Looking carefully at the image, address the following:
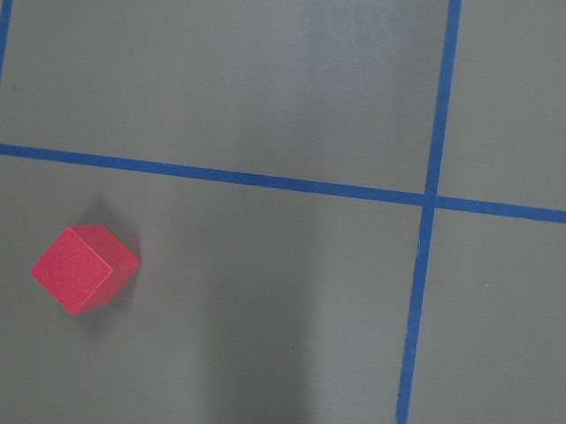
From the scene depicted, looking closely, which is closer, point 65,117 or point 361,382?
point 361,382

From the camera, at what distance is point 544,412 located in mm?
330

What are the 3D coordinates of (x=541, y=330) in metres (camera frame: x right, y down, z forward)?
(0.210, 0.098, 0.331)

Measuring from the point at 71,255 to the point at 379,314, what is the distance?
253 millimetres

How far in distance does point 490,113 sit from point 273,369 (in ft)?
0.93

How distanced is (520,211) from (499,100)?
0.306 feet

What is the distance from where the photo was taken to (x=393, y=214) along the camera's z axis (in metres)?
0.34

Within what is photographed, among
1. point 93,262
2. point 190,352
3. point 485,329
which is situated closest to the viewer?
point 93,262

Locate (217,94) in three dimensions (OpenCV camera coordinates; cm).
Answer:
(-5.7, -10.2, 35.8)

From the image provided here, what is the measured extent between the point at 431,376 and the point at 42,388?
345 millimetres

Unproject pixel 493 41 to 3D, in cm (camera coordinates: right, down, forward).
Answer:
(17.4, -14.0, 33.6)

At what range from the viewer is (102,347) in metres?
0.36

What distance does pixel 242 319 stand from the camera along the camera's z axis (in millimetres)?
354

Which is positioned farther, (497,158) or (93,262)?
(497,158)

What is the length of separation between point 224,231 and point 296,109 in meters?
0.12

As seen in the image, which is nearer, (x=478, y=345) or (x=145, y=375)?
(x=478, y=345)

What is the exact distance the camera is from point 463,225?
337mm

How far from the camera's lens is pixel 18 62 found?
1.233 feet

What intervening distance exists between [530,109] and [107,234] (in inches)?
14.63

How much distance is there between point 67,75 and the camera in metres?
0.37

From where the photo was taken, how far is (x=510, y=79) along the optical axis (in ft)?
1.10

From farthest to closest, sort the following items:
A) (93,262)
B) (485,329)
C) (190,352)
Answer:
1. (190,352)
2. (485,329)
3. (93,262)

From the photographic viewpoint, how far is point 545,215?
33.1 cm
